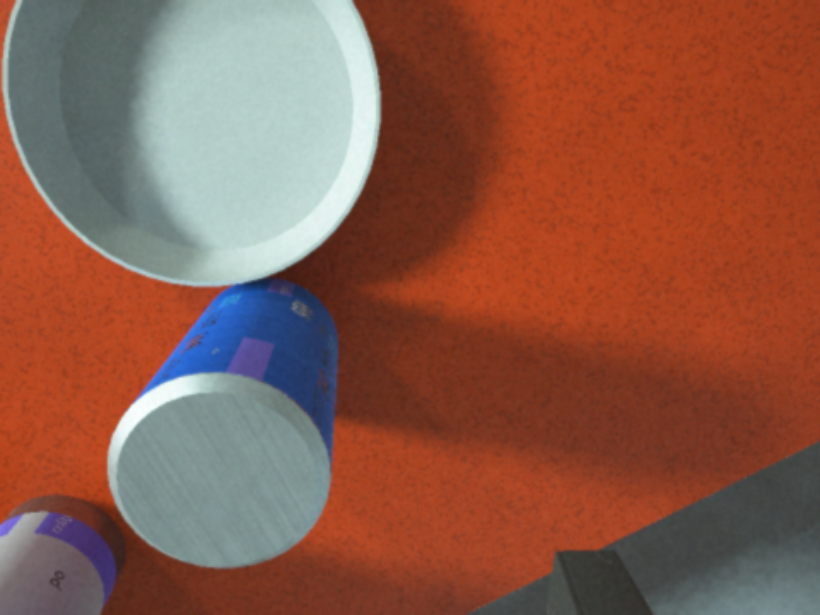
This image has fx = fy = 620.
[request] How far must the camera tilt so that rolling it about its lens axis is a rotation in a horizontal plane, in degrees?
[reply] 17
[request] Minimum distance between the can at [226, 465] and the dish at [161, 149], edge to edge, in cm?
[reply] 0.4
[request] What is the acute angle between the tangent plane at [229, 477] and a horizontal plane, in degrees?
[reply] 0
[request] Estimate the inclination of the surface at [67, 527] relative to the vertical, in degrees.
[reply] 0
